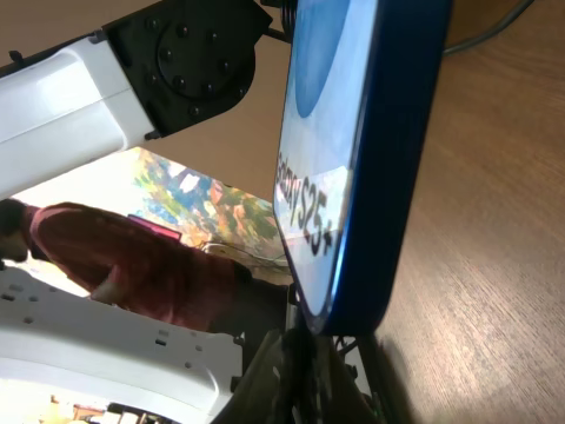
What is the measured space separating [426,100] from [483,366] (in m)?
0.317

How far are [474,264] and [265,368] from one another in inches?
12.76

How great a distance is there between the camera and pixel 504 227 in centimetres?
32.3

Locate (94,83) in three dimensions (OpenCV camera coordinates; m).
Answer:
(-0.094, -0.065, 0.196)

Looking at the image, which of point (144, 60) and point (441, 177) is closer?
point (144, 60)

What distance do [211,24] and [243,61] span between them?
0.022m

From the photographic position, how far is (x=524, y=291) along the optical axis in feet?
0.928

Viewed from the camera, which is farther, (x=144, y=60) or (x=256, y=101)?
(x=256, y=101)

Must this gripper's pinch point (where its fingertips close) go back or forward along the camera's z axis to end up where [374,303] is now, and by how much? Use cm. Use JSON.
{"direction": "back", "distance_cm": 4.6}

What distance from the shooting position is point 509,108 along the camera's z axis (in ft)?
1.217

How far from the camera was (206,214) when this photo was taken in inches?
107.60

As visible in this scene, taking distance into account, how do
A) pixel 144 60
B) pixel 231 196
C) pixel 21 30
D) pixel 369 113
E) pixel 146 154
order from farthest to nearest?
pixel 231 196 → pixel 146 154 → pixel 21 30 → pixel 144 60 → pixel 369 113

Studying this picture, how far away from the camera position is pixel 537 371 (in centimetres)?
25.1

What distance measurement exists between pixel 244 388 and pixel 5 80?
21.9 cm

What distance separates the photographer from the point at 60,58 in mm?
196

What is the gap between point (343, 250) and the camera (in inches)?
1.86

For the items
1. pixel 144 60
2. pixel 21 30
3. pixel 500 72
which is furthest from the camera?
pixel 21 30

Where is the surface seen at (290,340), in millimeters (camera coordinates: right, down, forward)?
(2, 29, 87)

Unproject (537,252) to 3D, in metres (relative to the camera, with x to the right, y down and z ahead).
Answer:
(0.198, 0.032, 0.283)

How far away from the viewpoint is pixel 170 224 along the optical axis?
2.732 meters

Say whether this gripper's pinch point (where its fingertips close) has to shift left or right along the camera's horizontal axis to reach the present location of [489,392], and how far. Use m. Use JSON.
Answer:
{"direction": "right", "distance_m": 0.152}

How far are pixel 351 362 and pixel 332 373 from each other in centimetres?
37.7

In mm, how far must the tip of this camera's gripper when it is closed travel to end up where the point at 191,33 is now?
157

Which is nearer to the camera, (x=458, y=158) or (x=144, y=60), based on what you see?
(x=144, y=60)

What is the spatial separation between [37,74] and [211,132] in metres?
0.581

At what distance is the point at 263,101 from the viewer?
2.465 feet

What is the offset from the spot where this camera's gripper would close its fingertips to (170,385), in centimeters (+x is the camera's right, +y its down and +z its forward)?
(-8.8, 9.2, 19.0)
